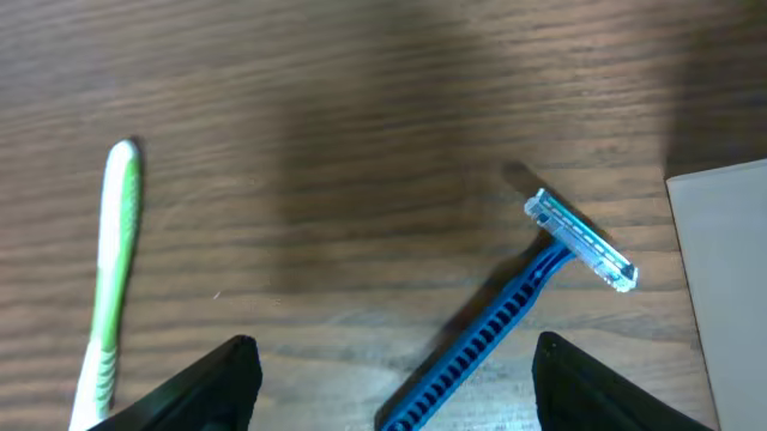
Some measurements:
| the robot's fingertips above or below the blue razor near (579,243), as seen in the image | below |
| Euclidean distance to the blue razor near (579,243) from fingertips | 8 centimeters |
